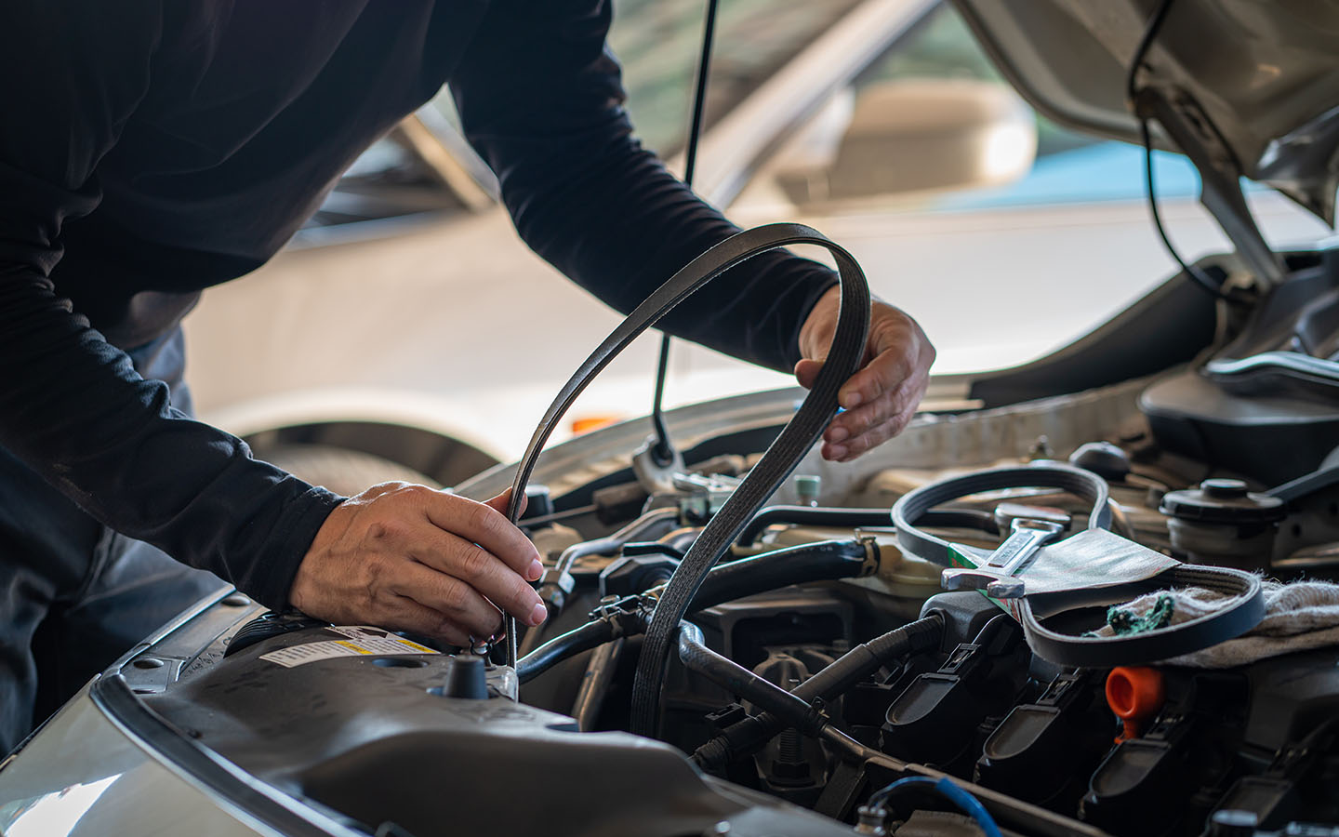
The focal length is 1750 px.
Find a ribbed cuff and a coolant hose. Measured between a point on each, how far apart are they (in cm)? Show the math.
Ribbed cuff: pixel (286, 548), depth ≈ 103.7 cm
Coolant hose: pixel (711, 595), depth ≈ 112.9 cm
Offset across the image ≈ 25.7 cm
Depth offset = 112.9 − 103.7 = 9.2 cm
Distance = √(offset across the image² + depth offset²) = √(25.7² + 9.2²) = 27.3 cm
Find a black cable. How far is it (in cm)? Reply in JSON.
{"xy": [821, 690], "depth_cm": 100.1}
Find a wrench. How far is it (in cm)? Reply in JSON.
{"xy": [1004, 560], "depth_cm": 103.5}
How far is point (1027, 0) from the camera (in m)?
1.65
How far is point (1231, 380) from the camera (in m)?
1.51
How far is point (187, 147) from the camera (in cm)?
117.9
